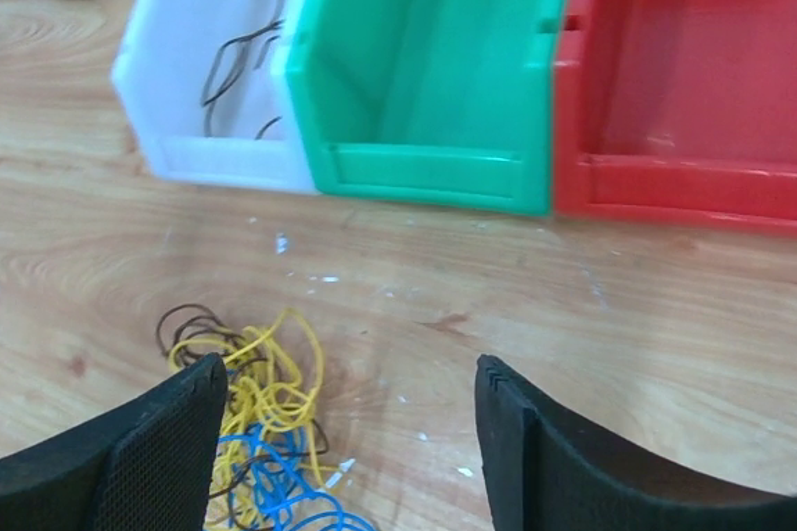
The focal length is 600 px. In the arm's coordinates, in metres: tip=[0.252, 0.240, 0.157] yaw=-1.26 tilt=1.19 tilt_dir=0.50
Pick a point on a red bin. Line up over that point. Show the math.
Red bin: at (763, 82)
Going straight down, the gripper lands at: (497, 414)
Offset right in the picture ≈ 0.126 m
Offset up in the picture ≈ 0.138 m
Picture right, in the arm's axes = (cos(yaw), sin(yaw)) = (cos(-1.26), sin(-1.26)) = (0.306, -0.952)
Picture up, in the arm's axes = (-sin(yaw), cos(yaw)) = (0.952, 0.306)
Move = offset right × picture right + offset up × picture up = 0.126 × (0.306, -0.952) + 0.138 × (0.952, 0.306) = (0.170, -0.078) m
Goal = tip + move = (0.252, 0.240) + (0.170, -0.078) = (0.422, 0.162) m
Length of the move = √(0.170² + (-0.078)²) = 0.187 m
Lined up before the move (within 0.02 m)? 0.187 ≥ 0.02, so no
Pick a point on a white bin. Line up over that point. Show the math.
White bin: at (207, 4)
Going straight down, the gripper lands at: (497, 414)
Offset right in the picture ≈ -0.158 m
Offset up in the picture ≈ 0.251 m
Picture right, in the arm's axes = (cos(yaw), sin(yaw)) = (cos(-1.26), sin(-1.26)) = (0.306, -0.952)
Picture up, in the arm's axes = (-sin(yaw), cos(yaw)) = (0.952, 0.306)
Move = offset right × picture right + offset up × picture up = -0.158 × (0.306, -0.952) + 0.251 × (0.952, 0.306) = (0.191, 0.227) m
Goal = tip + move = (0.252, 0.240) + (0.191, 0.227) = (0.443, 0.467) m
Length of the move = √(0.191² + 0.227²) = 0.297 m
Lined up before the move (within 0.02 m)? 0.297 ≥ 0.02, so no
